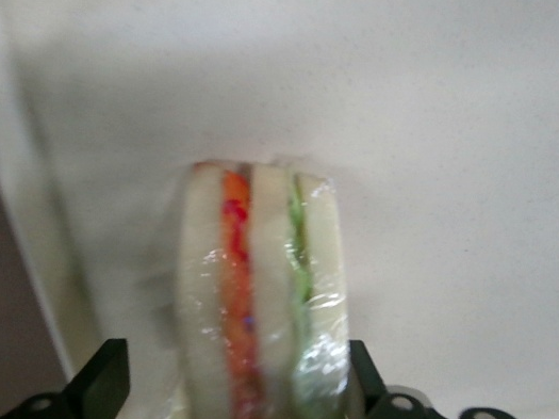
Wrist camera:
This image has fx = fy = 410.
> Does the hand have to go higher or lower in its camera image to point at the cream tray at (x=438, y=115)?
Shift up.
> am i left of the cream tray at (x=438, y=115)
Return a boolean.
true
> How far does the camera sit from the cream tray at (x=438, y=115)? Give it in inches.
Looks like 5.7 inches.
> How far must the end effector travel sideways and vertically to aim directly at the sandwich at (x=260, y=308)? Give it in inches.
Move the gripper 0.4 inches to the right and 1.3 inches up.
